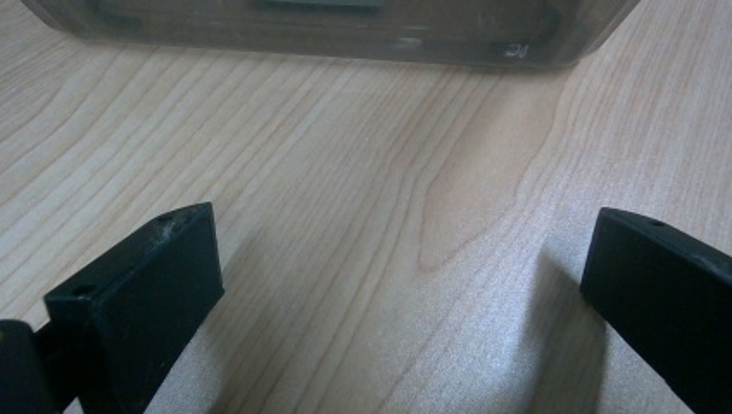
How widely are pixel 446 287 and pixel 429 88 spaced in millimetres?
67

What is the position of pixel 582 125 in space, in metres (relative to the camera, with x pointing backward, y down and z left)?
(-0.119, -0.026, -0.070)

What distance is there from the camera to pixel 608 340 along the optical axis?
91mm

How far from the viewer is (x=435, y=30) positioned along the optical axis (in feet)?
0.388

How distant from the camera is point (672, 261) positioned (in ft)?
0.212

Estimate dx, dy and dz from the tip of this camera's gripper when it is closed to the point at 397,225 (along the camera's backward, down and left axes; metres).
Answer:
(0.008, -0.001, 0.001)

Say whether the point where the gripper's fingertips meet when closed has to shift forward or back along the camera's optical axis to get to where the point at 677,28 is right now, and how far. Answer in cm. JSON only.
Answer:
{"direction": "forward", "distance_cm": 2.6}

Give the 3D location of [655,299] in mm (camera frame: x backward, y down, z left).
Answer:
(-68, 17, -54)

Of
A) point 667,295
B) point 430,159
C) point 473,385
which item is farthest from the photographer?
point 430,159

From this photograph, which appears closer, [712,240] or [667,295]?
[667,295]

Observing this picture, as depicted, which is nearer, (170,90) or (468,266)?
(468,266)

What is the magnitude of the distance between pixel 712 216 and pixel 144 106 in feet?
0.574

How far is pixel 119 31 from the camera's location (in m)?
0.128

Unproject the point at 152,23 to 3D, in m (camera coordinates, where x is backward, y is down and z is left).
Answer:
(-0.123, -0.061, 0.070)

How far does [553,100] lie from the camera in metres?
0.123

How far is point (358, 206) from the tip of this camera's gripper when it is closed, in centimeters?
1.5

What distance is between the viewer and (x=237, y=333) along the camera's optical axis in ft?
0.300

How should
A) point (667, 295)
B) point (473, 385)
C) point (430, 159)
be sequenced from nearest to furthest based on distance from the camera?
point (667, 295) → point (473, 385) → point (430, 159)

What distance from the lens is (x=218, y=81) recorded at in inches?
4.95

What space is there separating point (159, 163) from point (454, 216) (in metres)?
0.089

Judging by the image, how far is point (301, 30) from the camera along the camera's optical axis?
0.122m

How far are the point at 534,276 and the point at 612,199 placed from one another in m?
0.036

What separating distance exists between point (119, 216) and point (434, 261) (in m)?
0.088

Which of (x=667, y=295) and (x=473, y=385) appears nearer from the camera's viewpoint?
(x=667, y=295)

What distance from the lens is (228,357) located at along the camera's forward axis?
0.089 m

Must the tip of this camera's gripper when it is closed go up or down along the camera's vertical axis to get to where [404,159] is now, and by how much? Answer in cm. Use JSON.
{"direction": "up", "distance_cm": 2.1}

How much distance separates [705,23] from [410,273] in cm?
14.9
